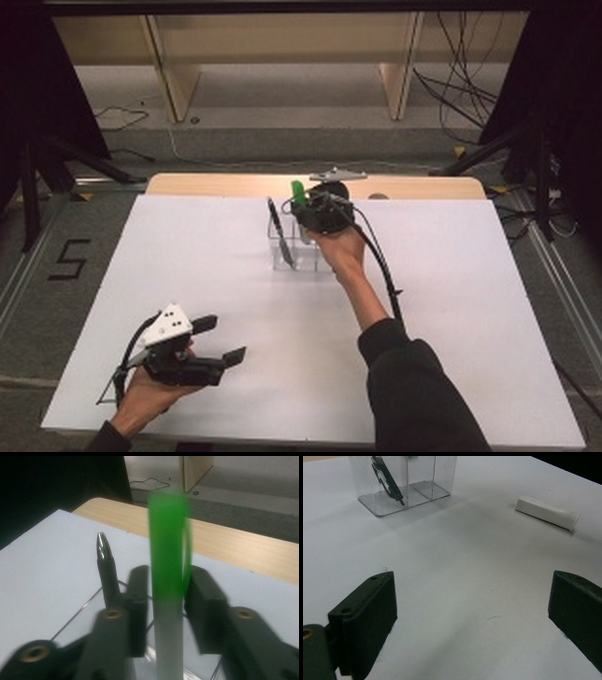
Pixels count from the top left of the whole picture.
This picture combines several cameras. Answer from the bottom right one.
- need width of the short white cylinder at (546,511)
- 2.4 centimetres.
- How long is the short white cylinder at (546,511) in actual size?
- 8.7 centimetres.
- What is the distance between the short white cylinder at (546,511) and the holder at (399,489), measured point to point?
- 20.7 centimetres.
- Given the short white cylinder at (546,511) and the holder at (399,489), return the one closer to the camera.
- The holder.
